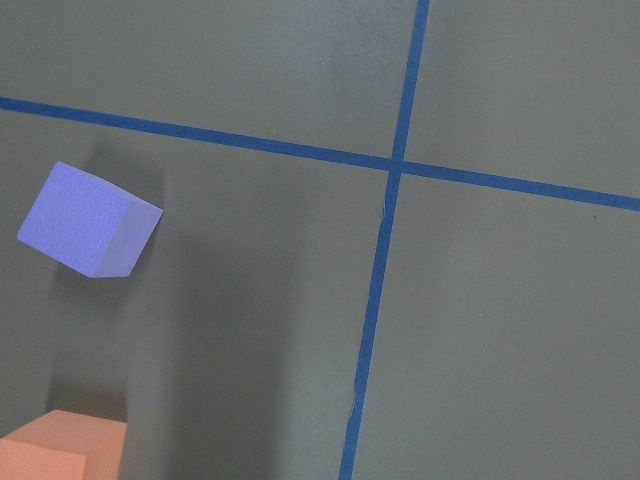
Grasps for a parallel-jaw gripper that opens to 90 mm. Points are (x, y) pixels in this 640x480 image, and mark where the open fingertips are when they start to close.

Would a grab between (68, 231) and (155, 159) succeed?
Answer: No

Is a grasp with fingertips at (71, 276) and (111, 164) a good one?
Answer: Yes

